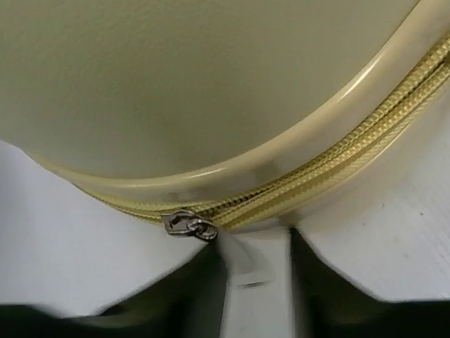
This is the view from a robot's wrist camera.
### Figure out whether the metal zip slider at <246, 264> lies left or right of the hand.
left

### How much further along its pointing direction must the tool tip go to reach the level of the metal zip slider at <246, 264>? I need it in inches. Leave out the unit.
1.2

